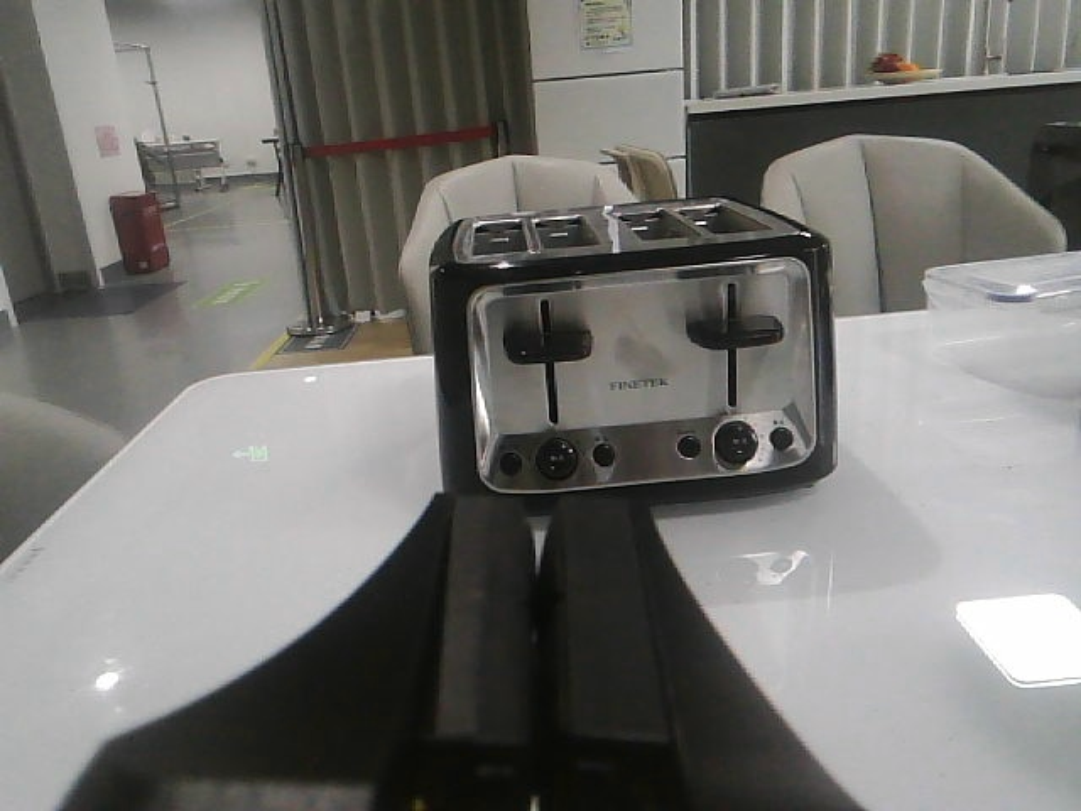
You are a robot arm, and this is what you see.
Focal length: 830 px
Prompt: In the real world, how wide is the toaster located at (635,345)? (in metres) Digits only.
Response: 0.248

